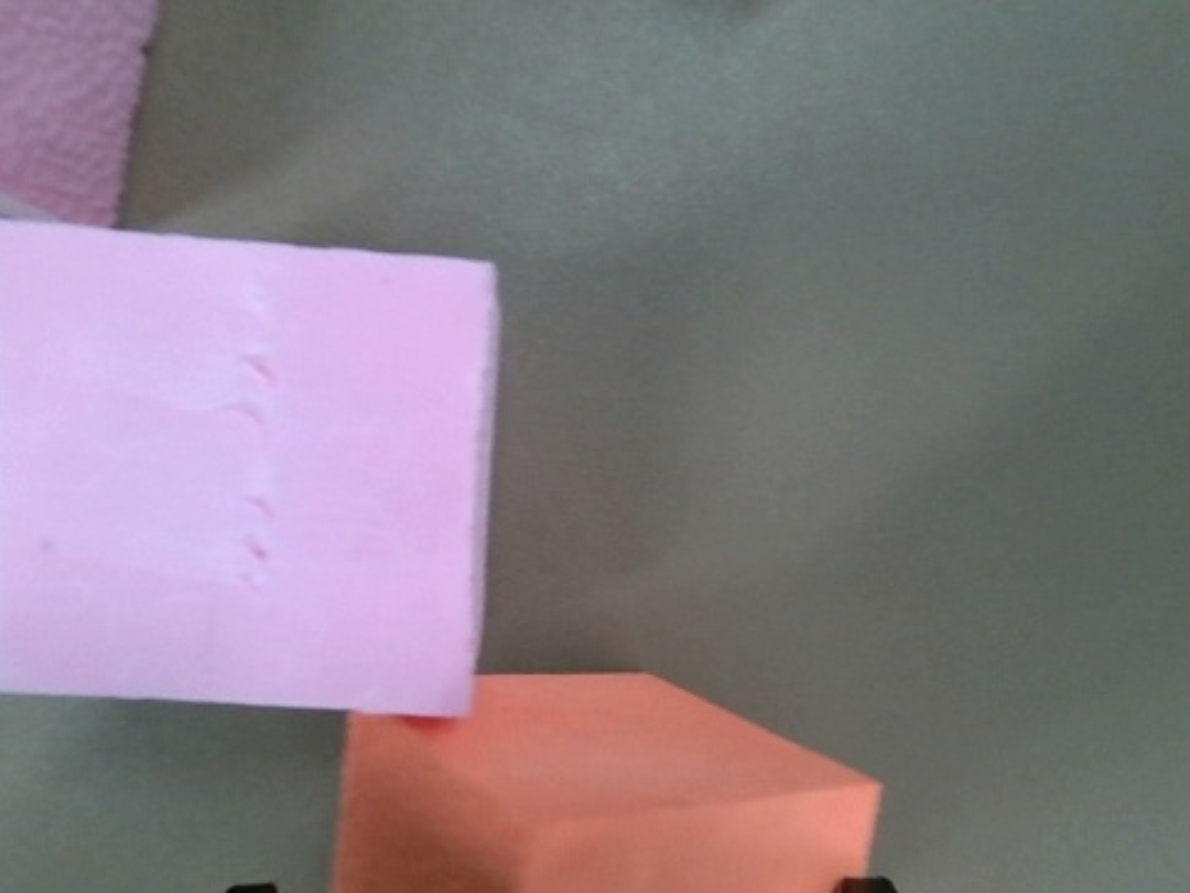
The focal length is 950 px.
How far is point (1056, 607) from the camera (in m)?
0.198
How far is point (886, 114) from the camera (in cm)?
18.2
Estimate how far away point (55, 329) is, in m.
0.116
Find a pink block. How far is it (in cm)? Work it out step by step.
Pixel: (239, 430)
Opposite edges: (215, 699), (240, 244)
Apparent size = sqrt((240 - 215)^2 + (699 - 244)^2) = 456 px
Real size: about 5.8 cm
Distance from the camera = focal length * real size / apparent size = 950 * 5.8 / 456 = 12.1 cm
